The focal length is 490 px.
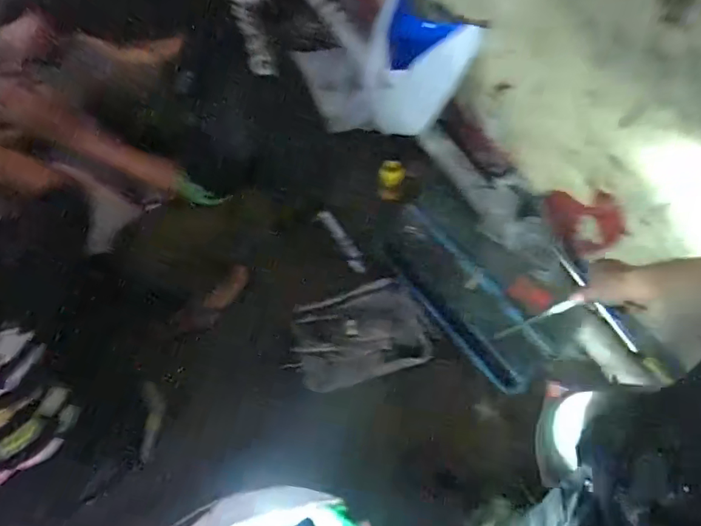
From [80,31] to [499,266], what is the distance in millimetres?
1000

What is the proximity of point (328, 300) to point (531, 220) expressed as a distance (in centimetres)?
57.5

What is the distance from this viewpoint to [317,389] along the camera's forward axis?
1.282m

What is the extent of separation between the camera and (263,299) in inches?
53.18

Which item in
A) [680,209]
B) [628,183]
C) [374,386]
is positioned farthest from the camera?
[374,386]

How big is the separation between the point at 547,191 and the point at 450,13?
0.512 m

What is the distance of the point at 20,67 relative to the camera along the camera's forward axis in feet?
2.822

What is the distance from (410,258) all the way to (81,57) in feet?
2.951

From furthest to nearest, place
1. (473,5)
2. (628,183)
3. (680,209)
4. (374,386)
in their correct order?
(374,386)
(473,5)
(628,183)
(680,209)

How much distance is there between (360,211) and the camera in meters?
1.341

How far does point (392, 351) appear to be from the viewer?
1.323 meters

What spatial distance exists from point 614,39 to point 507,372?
77.5 cm

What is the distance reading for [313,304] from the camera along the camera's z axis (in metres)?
1.362

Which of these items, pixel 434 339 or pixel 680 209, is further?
pixel 434 339

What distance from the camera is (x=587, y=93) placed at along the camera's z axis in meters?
0.939

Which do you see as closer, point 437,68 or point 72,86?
point 72,86

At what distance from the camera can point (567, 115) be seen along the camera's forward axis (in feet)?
3.265

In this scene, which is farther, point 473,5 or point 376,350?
point 376,350

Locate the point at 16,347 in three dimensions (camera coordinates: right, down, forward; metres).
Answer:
(-0.483, 0.121, 0.721)

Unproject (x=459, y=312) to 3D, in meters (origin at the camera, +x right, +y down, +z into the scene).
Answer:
(0.275, 0.123, 1.222)

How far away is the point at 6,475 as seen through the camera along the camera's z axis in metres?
0.792

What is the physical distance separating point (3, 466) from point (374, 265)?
910 mm

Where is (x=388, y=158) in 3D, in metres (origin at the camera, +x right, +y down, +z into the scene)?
(0.106, -0.286, 1.322)
